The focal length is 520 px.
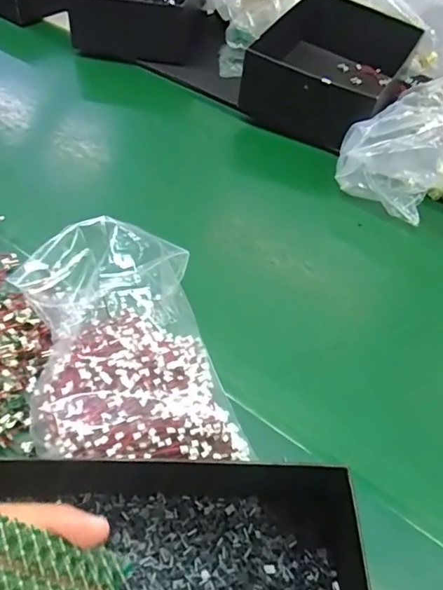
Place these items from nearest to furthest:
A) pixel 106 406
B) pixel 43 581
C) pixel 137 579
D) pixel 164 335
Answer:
pixel 43 581 < pixel 137 579 < pixel 106 406 < pixel 164 335

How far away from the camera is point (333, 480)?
0.340 m

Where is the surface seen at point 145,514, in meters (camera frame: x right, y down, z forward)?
(-0.047, 0.136, 0.327)

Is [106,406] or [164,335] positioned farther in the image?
[164,335]

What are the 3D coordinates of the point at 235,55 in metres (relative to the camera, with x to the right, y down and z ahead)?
(0.024, -0.399, 0.851)

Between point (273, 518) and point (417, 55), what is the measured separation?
2.475 ft

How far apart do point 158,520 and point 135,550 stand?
2.2cm

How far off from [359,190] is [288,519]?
1.384 feet

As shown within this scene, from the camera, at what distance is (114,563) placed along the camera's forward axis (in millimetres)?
234

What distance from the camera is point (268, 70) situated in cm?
72.0

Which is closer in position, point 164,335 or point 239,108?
point 164,335

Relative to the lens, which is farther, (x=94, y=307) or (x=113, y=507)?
(x=94, y=307)

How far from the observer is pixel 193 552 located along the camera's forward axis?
310mm

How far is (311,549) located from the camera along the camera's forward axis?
12.52 inches

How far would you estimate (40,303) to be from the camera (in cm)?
44.1

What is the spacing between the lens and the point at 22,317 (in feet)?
1.493

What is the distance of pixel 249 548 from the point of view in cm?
31.5

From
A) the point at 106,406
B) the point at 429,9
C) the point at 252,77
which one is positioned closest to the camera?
the point at 106,406

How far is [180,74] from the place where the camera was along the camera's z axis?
0.854m

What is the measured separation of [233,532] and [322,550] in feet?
0.181

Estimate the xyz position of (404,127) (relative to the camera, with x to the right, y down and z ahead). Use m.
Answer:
(0.216, -0.197, 0.601)

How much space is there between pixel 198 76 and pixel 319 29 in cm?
21.5

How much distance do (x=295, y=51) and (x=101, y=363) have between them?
69.6cm
